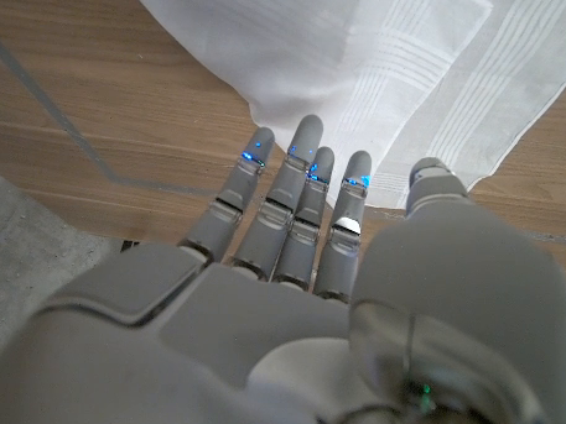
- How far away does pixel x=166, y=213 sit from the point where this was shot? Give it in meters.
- 0.487 m, roughly.
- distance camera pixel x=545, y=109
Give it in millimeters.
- That's 229 mm.
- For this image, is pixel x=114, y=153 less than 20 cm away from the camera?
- No
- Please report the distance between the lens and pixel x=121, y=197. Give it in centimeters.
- That's 45.7 cm.
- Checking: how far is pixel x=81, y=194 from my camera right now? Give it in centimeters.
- I'd say 46.4 cm.
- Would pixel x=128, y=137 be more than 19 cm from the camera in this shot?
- Yes
